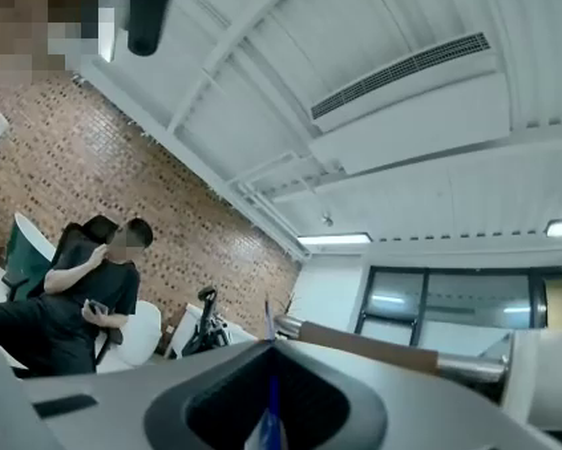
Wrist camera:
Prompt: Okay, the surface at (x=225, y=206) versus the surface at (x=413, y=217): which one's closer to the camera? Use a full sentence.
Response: In this photo, of the surface at (x=225, y=206) and the surface at (x=413, y=217), the one closer to the camera is the surface at (x=413, y=217).

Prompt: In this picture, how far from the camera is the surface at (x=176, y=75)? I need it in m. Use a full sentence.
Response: The surface at (x=176, y=75) lies at roughly 1.85 m from the camera.

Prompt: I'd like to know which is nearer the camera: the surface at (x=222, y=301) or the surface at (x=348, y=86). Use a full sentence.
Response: Of the surface at (x=222, y=301) and the surface at (x=348, y=86), the one in front from the camera's view is the surface at (x=348, y=86).

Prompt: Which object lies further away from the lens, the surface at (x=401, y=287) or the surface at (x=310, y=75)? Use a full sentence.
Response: Given the surface at (x=401, y=287) and the surface at (x=310, y=75), the farther one from the lens is the surface at (x=401, y=287).

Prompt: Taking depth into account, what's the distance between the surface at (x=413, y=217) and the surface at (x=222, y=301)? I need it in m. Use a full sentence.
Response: The real-world distance between the surface at (x=413, y=217) and the surface at (x=222, y=301) is approximately 3.00 m.

